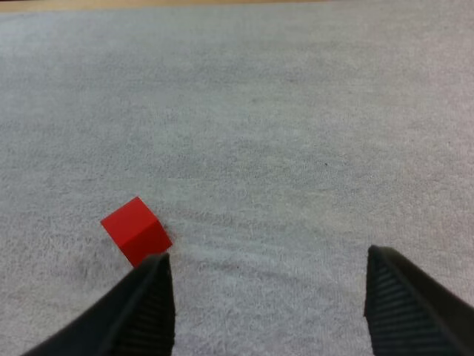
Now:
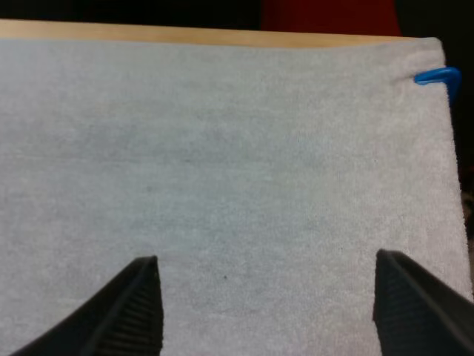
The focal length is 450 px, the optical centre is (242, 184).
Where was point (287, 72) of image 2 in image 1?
[389, 14]
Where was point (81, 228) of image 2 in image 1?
[193, 129]
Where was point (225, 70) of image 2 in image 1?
[328, 16]
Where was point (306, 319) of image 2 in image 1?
[412, 195]
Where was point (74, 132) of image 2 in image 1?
[189, 64]
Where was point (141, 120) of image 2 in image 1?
[248, 54]
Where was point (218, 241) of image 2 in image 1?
[320, 137]
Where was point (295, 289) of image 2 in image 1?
[400, 172]
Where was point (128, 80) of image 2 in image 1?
[238, 28]
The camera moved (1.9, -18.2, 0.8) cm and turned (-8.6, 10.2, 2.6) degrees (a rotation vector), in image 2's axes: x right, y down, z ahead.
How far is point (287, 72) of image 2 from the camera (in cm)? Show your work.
Same point in image 1: (389, 14)
Lens distortion: small
Without the rotation = (389, 14) rotated by (8.6, -10.2, -2.6) degrees = (302, -65)
Disparity in y = -65 − 72 = -137 px
Pixels from centre = -65 − 184 = -249 px
Depth = (focal length × move down − pixels from centre × move ahead) / disparity = (450 × (-18.2) − (-249) × 0.8) / (-137) = (-8190 − (-199.2)) / (-137) = -7990.8 / (-137) = 58.3 cm
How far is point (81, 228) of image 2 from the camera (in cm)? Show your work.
Same point in image 1: (193, 129)
Lens distortion: small
Without the rotation = (193, 129) rotated by (8.6, -10.2, -2.6) degrees = (102, 59)
Disparity in y = 59 − 228 = -169 px
Pixels from centre = 59 − 184 = -125 px
Depth = (focal length × move down − pixels from centre × move ahead) / disparity = (450 × (-18.2) − (-125) × 0.8) / (-169) = (-8190 − (-100)) / (-169) = -8090 / (-169) = 47.9 cm
